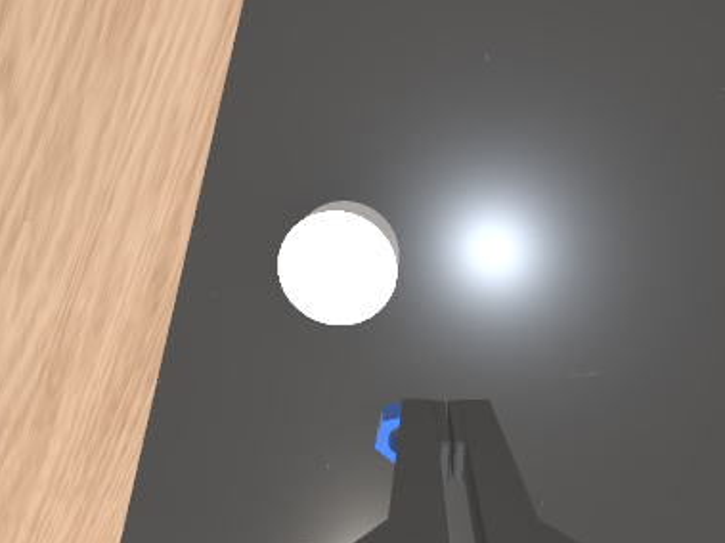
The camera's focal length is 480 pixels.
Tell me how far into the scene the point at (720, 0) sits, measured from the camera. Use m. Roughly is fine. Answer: 0.17
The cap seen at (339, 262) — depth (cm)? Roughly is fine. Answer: 18
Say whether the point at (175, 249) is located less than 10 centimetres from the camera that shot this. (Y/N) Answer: N
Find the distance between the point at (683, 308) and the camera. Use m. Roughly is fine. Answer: 0.20
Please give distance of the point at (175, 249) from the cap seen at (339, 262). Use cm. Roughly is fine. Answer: 8
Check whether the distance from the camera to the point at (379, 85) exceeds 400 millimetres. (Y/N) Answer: N
